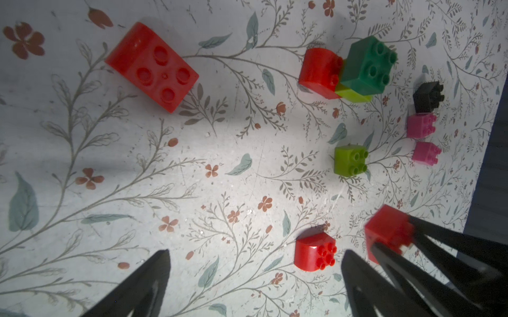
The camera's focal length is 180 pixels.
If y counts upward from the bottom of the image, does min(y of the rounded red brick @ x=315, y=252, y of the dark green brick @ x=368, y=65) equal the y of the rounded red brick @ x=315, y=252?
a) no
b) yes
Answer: b) yes
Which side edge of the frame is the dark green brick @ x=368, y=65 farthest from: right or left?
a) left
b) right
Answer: a) left
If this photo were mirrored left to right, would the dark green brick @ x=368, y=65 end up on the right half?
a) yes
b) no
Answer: b) no
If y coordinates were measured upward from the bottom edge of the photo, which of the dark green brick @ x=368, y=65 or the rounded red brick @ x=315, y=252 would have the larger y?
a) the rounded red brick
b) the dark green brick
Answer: b) the dark green brick
